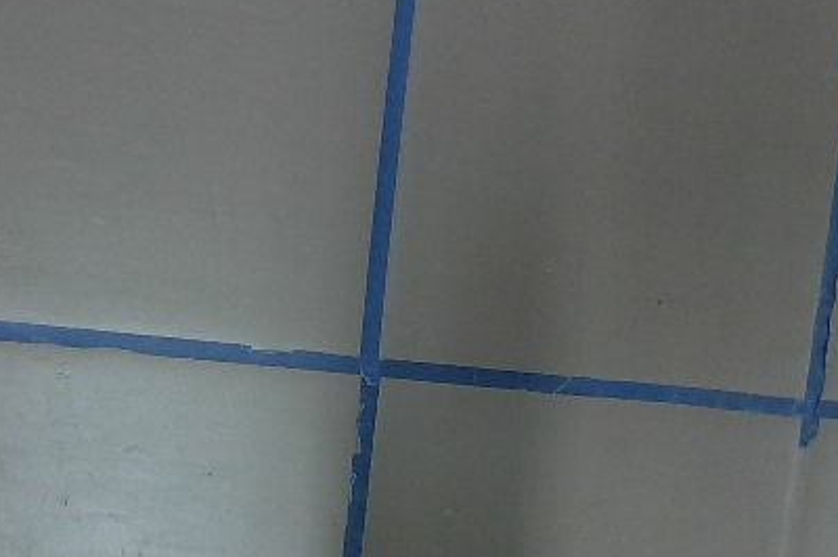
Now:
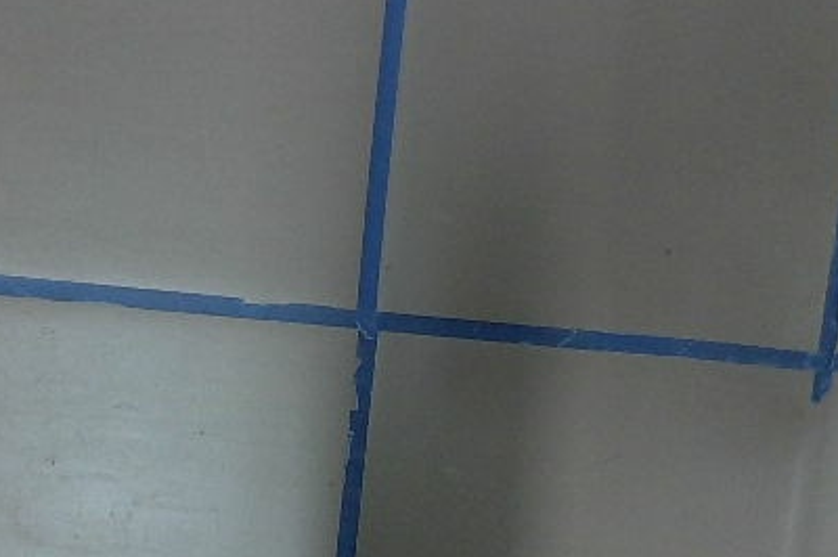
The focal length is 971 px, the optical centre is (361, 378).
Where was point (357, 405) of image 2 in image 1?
[359, 448]
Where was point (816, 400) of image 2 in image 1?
[803, 446]
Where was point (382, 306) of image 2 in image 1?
[384, 353]
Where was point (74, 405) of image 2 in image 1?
[87, 447]
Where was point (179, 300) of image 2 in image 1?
[189, 347]
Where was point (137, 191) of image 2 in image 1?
[150, 243]
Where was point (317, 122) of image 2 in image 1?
[323, 178]
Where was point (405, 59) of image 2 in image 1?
[407, 118]
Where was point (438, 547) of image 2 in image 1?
out of view
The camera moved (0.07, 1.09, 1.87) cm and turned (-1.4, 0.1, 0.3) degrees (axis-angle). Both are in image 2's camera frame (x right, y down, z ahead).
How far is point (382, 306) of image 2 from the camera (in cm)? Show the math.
Same point in image 1: (384, 353)
Lens distortion: small
Without the rotation = (384, 353) rotated by (1.4, -0.1, -0.3) degrees = (382, 329)
Parallax in y = 329 - 306 = 23 px
Pixels from centre = 329 - 378 = -49 px
Depth = (focal length · move down - pixels from centre · move ahead) / parallax = (971 · 1.09 - (-49) · 1.87) / 23 = (1058.39 - (-91.63)) / 23 = 1150.02 / 23 = 50.0 cm
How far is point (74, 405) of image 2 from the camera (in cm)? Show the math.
Same point in image 1: (87, 447)
Lens distortion: small
Without the rotation = (87, 447) rotated by (1.4, -0.1, -0.3) degrees = (86, 425)
Parallax in y = 425 - 405 = 20 px
Pixels from centre = 425 - 378 = 47 px
Depth = (focal length · move down - pixels from centre · move ahead) / parallax = (971 · 1.09 - 47 · 1.87) / 20 = (1058.39 - 87.89) / 20 = 970.5 / 20 = 48.5 cm
